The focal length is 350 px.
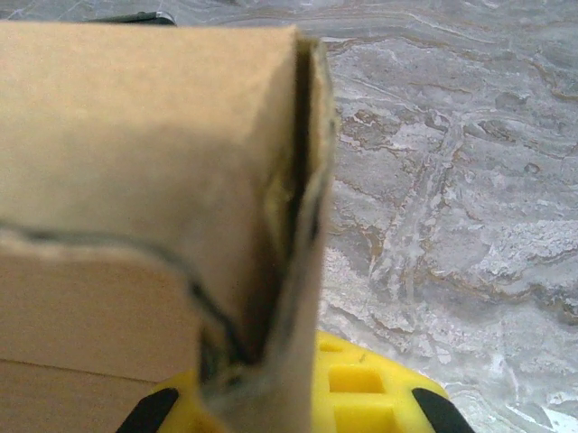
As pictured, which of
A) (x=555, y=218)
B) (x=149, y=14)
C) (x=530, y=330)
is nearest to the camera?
(x=530, y=330)

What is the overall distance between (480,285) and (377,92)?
0.228 m

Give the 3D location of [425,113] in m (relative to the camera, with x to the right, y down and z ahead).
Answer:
(0.146, -0.112, 0.379)

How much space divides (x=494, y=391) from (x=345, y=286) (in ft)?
0.520

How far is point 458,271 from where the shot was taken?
337mm

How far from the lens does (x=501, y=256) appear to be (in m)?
0.337

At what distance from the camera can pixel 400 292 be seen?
337mm

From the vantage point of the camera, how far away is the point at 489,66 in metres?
0.386

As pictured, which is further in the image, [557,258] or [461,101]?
[461,101]

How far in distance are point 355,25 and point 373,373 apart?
435mm

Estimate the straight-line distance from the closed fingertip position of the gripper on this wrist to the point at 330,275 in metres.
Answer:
0.257

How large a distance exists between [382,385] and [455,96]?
39.1cm

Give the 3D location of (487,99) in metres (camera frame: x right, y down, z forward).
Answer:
(0.212, -0.127, 0.377)

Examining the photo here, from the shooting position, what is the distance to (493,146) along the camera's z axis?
36.4 centimetres

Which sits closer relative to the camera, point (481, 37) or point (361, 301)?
point (361, 301)

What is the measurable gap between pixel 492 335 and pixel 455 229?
0.335 ft

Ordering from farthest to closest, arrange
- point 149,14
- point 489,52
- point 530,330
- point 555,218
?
point 489,52 > point 149,14 > point 555,218 > point 530,330

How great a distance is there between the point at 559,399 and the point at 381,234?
20.6 cm

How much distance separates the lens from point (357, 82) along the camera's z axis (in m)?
0.396

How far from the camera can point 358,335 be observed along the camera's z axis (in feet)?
1.086

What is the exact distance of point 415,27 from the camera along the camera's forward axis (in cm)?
40.6

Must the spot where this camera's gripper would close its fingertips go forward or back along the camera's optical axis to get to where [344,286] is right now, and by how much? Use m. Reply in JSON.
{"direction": "forward", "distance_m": 0.250}

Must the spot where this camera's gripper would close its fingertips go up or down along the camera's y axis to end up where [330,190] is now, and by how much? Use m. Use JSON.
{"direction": "up", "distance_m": 0.061}

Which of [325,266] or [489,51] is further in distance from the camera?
[489,51]

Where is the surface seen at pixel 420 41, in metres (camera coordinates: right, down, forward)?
(0.149, -0.202, 0.401)

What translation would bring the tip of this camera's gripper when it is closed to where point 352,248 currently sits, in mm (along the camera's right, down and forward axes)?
(61, -4, 258)

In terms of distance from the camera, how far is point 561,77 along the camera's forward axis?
376 mm
